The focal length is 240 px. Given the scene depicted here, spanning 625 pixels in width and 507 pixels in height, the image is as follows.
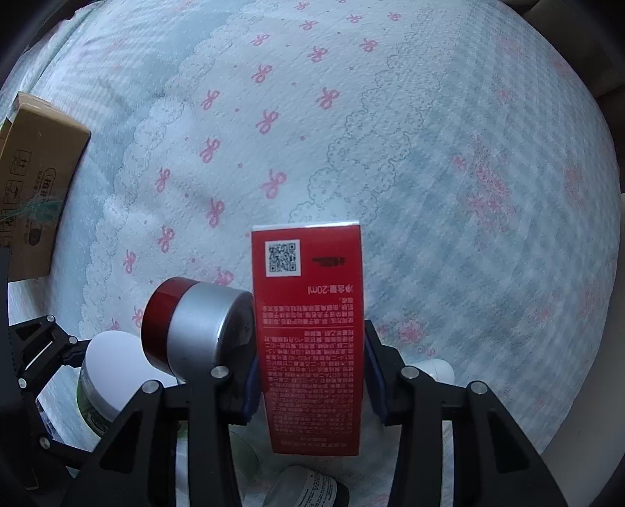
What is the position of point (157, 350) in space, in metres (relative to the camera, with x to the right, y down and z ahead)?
(-0.064, 0.035, 0.080)

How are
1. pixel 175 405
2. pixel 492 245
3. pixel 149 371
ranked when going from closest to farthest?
1. pixel 175 405
2. pixel 492 245
3. pixel 149 371

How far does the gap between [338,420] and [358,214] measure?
9.2 cm

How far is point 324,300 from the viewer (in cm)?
8.1

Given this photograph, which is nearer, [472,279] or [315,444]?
[315,444]

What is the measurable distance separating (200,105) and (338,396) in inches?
6.80

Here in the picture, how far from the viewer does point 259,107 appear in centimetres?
11.0

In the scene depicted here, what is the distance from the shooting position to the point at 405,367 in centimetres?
8.1

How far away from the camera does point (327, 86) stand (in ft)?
0.349

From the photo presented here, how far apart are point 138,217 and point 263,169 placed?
0.087m

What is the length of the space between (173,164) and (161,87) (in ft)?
0.257

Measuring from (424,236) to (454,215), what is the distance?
22 millimetres

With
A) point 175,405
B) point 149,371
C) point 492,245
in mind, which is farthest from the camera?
point 149,371

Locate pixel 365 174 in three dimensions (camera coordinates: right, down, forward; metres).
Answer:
(0.025, -0.045, 0.109)

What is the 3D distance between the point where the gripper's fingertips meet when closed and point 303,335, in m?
0.048

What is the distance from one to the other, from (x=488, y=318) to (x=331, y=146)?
0.125 metres

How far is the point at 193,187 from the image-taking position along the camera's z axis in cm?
11.7

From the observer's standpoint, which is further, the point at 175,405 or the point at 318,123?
the point at 318,123

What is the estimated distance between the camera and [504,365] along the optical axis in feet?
0.343

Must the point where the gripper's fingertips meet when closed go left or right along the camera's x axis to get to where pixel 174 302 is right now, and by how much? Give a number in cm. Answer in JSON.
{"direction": "left", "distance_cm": 5.7}

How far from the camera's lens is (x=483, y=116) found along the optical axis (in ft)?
0.324

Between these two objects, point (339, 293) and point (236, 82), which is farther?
point (236, 82)

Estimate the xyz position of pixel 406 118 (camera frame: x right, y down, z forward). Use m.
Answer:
(0.050, -0.080, 0.104)

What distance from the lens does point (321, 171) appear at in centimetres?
11.1

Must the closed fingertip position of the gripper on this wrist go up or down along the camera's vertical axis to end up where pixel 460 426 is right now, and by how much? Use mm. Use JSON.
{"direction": "down", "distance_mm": 19}

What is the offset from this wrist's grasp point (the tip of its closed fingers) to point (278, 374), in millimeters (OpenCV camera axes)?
(-14, 4, -45)

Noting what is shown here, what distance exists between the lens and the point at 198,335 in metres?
0.079
